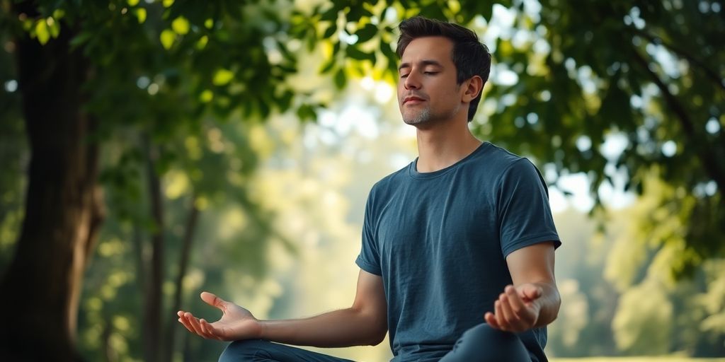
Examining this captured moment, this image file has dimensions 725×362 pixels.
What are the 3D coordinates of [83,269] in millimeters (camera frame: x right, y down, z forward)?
(-2929, 924, 9727)

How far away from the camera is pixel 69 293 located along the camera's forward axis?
9.29m

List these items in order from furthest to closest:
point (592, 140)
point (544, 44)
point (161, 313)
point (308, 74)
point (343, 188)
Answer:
point (343, 188) → point (308, 74) → point (161, 313) → point (544, 44) → point (592, 140)

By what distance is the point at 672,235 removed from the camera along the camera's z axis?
1083cm

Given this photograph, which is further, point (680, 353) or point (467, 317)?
point (680, 353)

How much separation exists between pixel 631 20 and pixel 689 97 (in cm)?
246

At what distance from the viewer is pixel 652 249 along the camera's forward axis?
99.7 ft

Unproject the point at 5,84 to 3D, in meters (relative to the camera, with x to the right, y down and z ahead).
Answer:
(-4.26, -1.15, 11.06)

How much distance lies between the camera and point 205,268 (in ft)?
82.6

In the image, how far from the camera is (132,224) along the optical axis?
1086 cm

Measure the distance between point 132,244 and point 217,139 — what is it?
5373 millimetres

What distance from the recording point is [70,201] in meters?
9.39

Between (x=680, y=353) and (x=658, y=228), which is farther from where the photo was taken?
(x=680, y=353)

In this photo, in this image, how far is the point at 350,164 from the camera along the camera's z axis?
62188 millimetres

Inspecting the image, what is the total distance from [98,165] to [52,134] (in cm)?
104

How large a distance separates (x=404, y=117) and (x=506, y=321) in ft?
3.14

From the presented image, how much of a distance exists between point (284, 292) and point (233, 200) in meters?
33.9

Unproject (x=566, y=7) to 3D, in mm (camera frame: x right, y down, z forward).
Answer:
(1631, -1392, 7430)

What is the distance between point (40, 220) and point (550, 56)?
515 centimetres

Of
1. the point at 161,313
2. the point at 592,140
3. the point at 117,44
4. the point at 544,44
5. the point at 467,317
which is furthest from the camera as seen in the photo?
the point at 161,313

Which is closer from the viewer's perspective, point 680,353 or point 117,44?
point 117,44

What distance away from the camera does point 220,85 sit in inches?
295

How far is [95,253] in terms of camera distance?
22062 millimetres
